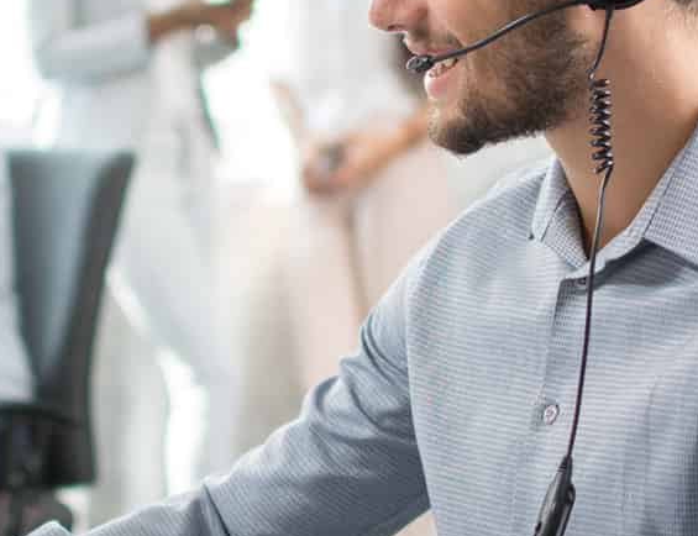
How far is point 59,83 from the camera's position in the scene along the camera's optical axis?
11.8 feet

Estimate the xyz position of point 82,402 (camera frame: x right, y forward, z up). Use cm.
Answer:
(-39, 278, -20)

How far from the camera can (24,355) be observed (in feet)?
9.29

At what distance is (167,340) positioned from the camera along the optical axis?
3.63m

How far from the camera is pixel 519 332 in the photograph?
4.15 ft

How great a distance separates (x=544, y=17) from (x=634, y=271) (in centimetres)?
17

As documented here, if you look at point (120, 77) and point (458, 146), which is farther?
point (120, 77)

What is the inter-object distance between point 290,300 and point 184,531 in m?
2.53

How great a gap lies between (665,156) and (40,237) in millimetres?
1741

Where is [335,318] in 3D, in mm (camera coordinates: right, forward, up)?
(-26, 3653, -95)

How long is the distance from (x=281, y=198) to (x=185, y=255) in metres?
0.34

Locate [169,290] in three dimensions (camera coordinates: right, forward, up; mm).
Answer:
(-337, 3601, -43)

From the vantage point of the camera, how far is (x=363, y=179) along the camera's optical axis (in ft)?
11.8

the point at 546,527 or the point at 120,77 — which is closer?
the point at 546,527

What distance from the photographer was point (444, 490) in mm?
1279

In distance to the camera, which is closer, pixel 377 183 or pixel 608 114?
pixel 608 114

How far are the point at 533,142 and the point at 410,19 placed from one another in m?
2.70

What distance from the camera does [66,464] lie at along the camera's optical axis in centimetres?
280

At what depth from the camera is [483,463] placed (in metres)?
1.25

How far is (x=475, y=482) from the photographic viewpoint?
4.12 ft

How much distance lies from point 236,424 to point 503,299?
2533mm
